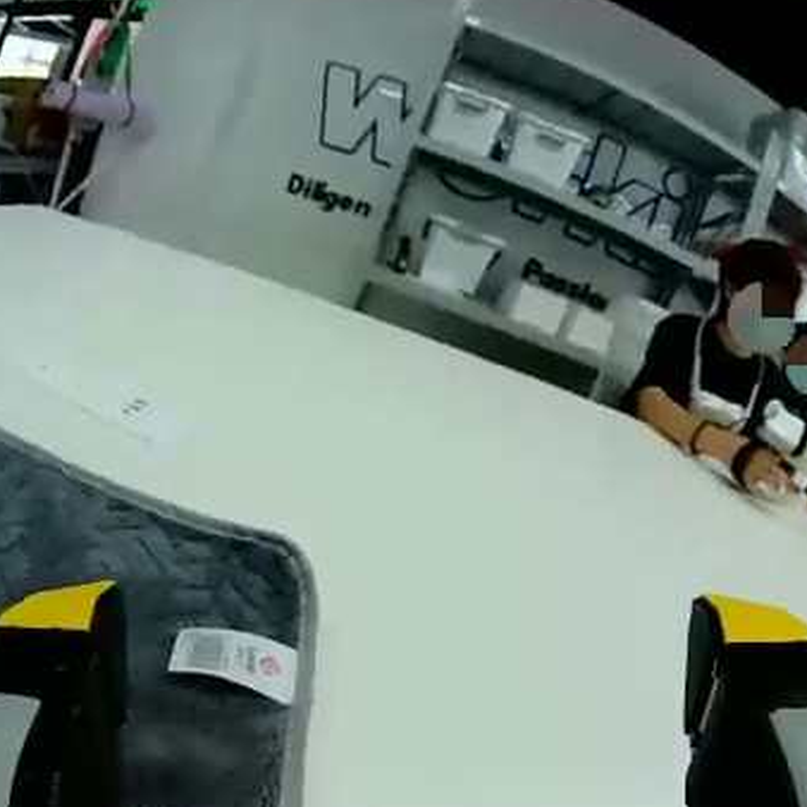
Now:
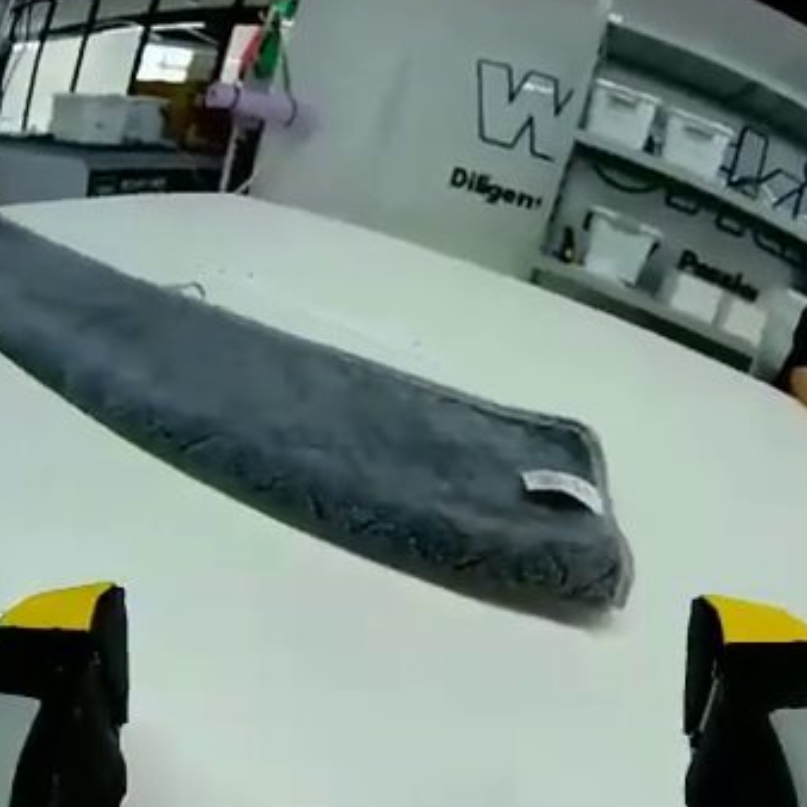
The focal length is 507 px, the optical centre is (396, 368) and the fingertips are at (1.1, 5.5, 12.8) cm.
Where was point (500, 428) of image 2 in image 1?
[179, 548]
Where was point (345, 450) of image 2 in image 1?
out of view
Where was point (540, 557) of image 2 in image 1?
[149, 795]
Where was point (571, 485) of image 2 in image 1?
[241, 658]
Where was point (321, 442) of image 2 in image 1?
out of view
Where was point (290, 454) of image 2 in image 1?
out of view
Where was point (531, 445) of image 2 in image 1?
[218, 575]
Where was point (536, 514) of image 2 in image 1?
[178, 706]
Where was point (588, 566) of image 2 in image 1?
out of view
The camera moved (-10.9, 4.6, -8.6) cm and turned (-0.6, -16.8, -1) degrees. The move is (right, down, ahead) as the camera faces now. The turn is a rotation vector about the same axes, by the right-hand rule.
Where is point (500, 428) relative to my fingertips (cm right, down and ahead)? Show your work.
Match in image 1: (179, 548)
Lens distortion: too large to triangulate
Estimated depth ≈ 32.9 cm
Right of the camera ≈ 6.9 cm
Down from the camera ≈ 4.0 cm
From the fingertips = (right, down, depth) - fingertips = (6.9, 4.0, 32.9) - (1.1, 5.5, 12.8) = (5.8, -1.5, 20.1) cm
Between the fingers? no
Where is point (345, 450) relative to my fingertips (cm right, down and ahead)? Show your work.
Match in image 1: out of view, so can't triangulate
Estimated depth ≈ 26.2 cm
Right of the camera = (x - centre x) × depth / focal length = (345 - 396) × 26.2 / 507 = -2.6 cm
Down from the camera = (y - centre y) × depth / focal length = (450 - 368) × 26.2 / 507 = 4.2 cm
From the fingertips = (right, down, depth) - fingertips = (-2.6, 4.2, 26.2) - (1.1, 5.5, 12.8) = (-3.7, -1.3, 13.4) cm
Between the fingers? no
